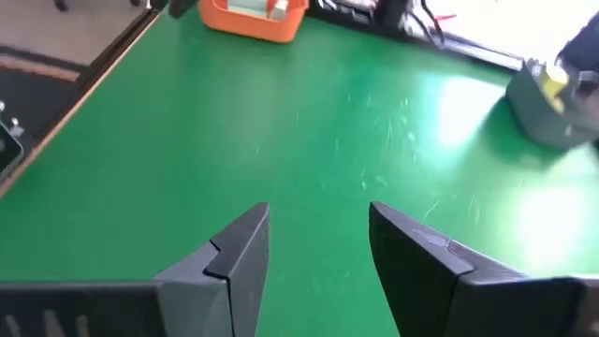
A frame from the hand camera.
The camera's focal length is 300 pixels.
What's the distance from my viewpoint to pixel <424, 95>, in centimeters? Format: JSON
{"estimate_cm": 46.0}
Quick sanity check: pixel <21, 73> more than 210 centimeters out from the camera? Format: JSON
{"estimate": false}
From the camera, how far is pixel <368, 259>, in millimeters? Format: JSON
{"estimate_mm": 272}
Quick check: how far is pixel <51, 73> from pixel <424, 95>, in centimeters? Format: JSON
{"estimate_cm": 148.2}
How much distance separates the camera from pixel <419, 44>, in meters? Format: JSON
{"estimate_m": 0.550}
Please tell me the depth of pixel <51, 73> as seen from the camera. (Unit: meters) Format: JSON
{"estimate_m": 1.253}
